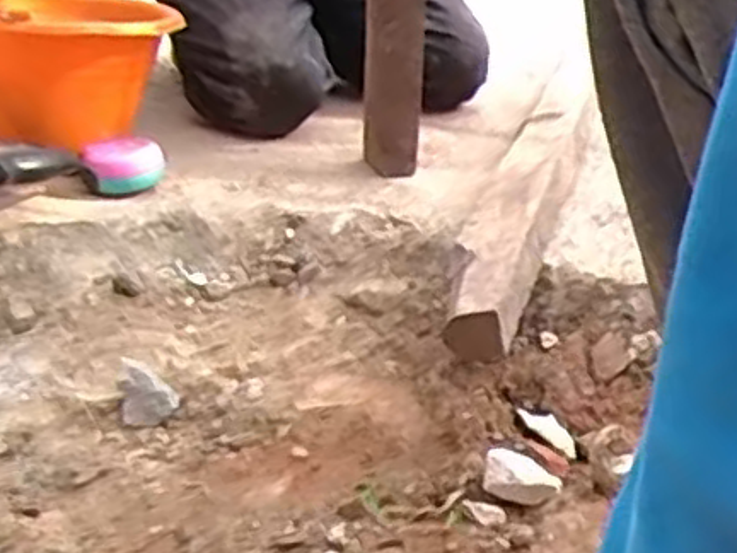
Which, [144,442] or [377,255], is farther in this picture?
[377,255]

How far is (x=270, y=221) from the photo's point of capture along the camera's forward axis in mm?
1014

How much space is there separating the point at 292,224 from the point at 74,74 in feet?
0.95

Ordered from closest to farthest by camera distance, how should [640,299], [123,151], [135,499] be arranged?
[135,499]
[640,299]
[123,151]

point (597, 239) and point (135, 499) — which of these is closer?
point (135, 499)

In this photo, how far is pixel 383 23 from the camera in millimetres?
1052

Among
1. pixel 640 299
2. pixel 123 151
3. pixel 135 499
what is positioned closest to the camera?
pixel 135 499

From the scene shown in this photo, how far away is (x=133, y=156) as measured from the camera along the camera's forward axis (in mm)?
1013

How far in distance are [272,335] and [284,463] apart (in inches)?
7.11

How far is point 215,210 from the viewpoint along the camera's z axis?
3.345ft

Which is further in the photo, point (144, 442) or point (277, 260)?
point (277, 260)

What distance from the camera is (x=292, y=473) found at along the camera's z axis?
767 mm

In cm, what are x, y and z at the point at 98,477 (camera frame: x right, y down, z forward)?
(-20.8, 15.4, 77.4)

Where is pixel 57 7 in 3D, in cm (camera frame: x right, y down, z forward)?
(-38.1, -32.9, 122.6)

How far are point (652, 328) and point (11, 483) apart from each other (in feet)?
1.81

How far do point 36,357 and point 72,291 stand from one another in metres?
0.08

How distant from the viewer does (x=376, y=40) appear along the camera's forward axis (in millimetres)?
1052

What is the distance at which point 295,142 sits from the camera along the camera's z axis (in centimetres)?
123.2

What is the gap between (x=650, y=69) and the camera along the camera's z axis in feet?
1.42

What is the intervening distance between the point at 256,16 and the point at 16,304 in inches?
18.47

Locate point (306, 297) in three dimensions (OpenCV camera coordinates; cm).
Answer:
(-6.0, 2.1, 97.1)

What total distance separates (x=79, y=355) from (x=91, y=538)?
0.20 metres

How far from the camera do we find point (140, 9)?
1175 millimetres
